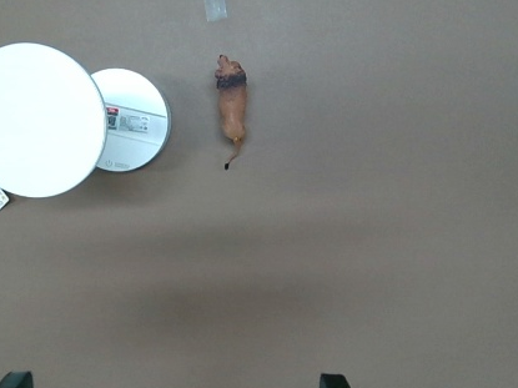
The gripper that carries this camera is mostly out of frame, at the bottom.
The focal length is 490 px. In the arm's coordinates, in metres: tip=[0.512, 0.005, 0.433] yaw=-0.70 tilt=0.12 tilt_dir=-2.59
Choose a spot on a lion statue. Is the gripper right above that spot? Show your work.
Lion statue: pixel (234, 112)
Spot straight below the gripper: (213, 180)
Offset right in the image ≈ 0.026 m
Offset up in the image ≈ 0.083 m
Image right, in the arm's axes = (cos(yaw), sin(yaw)) = (cos(-0.70), sin(-0.70)) = (0.765, -0.644)
Image up, in the arm's axes = (-sin(yaw), cos(yaw)) = (0.644, 0.765)
Move = offset right · image right + offset up · image up = 0.026 · (0.765, -0.644) + 0.083 · (0.644, 0.765) = (0.073, 0.047) m
New position = tip + move = (0.512, 0.005) + (0.073, 0.047) = (0.585, 0.052) m
Distance to move = √(0.073² + 0.047²) = 0.087 m
Lined up (within 0.02 m)? 0.087 ≥ 0.02, so no
